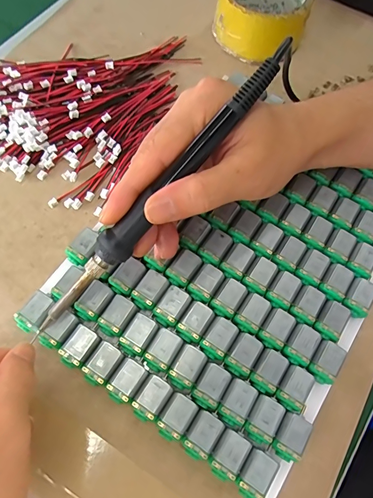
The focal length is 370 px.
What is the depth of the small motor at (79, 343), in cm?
24.6
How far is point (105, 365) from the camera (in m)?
0.235
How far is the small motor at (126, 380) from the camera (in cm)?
24.0
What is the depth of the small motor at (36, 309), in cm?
25.2
